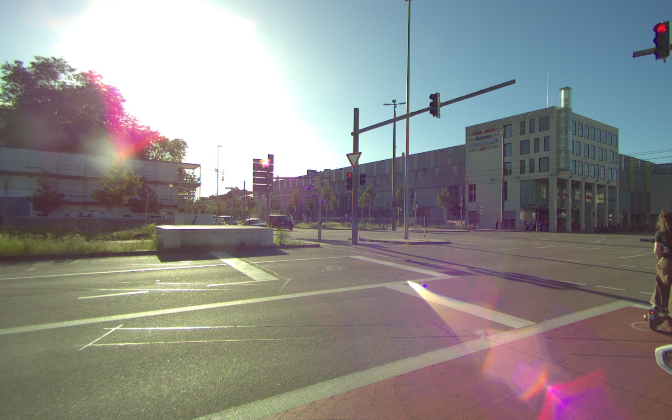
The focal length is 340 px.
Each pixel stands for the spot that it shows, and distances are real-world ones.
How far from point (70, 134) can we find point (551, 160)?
7455cm

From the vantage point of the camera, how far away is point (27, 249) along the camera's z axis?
31.8 feet

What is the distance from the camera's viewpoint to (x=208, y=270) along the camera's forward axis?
7.90 m

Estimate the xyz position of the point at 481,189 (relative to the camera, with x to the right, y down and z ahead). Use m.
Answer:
(29.24, -4.54, 70.73)

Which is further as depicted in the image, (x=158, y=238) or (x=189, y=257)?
(x=158, y=238)

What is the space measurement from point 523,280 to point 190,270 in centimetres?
758

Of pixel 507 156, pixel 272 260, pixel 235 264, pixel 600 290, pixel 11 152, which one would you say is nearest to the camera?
pixel 600 290

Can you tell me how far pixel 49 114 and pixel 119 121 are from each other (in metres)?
7.76

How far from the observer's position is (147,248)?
36.4 ft

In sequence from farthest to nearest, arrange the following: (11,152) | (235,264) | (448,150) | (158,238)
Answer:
(448,150) > (11,152) > (158,238) > (235,264)

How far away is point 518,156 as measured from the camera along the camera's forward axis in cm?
6474

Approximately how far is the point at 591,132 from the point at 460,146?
24577mm

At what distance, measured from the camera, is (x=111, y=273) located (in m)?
7.43

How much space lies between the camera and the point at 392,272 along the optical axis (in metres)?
8.26

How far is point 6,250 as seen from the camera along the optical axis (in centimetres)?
950

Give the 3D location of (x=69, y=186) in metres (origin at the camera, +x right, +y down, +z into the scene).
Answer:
(-31.06, -2.95, 39.81)

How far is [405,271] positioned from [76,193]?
145ft

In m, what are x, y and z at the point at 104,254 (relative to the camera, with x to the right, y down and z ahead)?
(-6.94, 1.20, 10.19)

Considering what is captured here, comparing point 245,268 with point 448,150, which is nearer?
point 245,268

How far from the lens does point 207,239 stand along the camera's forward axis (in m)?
12.4

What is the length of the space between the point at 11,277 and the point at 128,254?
3485 millimetres

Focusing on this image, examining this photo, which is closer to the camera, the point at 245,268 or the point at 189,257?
the point at 245,268

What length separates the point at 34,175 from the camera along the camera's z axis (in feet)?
125
